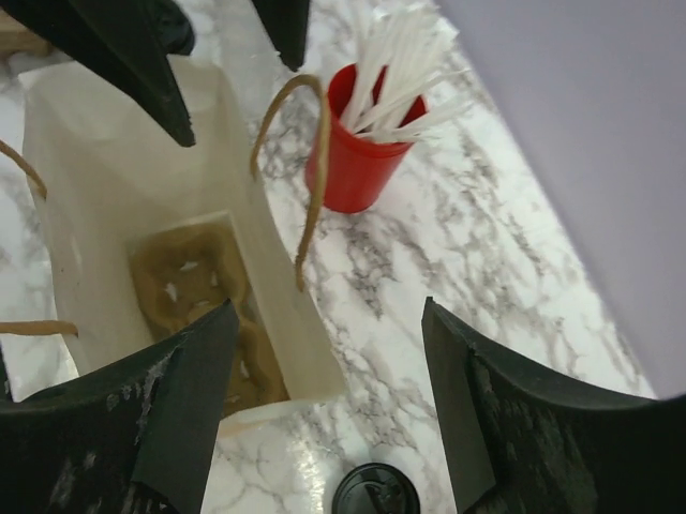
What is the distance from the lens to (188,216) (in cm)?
43.8

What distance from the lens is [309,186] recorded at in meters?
0.542

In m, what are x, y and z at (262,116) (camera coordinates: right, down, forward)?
(-0.112, -0.191, 0.560)

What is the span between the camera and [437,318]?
127mm

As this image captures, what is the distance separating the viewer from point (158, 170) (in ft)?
1.106

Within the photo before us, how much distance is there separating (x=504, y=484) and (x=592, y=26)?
1.993ft

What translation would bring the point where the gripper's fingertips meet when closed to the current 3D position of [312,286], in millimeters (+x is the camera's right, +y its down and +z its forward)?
(-34, 13, 359)

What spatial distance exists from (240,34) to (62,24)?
1.106 ft

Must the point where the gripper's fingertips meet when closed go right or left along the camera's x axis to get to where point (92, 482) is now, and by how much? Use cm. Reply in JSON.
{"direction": "left", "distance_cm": 3.4}

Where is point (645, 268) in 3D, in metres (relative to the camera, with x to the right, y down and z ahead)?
(0.392, 0.012, 0.544)

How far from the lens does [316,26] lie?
642mm

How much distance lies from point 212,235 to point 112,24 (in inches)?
13.83

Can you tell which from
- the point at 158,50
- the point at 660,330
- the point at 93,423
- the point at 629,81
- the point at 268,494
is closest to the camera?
the point at 93,423

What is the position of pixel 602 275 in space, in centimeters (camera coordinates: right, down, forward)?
(37.2, 2.4, 60.4)

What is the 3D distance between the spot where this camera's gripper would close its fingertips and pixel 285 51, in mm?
132

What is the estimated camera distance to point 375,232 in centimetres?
55.1

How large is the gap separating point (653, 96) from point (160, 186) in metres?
0.536

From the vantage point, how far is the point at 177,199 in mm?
395

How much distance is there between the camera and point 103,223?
349mm

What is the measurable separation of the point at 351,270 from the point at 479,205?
0.223 meters

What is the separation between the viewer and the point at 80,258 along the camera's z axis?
0.853 feet

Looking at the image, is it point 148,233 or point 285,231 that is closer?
point 148,233

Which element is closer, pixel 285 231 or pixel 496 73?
pixel 285 231

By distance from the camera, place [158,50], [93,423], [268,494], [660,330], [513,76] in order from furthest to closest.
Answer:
1. [513,76]
2. [660,330]
3. [268,494]
4. [158,50]
5. [93,423]

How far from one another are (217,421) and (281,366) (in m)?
0.307

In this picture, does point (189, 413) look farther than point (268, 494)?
No

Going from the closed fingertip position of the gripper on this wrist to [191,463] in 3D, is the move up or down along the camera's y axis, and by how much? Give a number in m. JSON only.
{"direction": "down", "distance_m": 0.032}
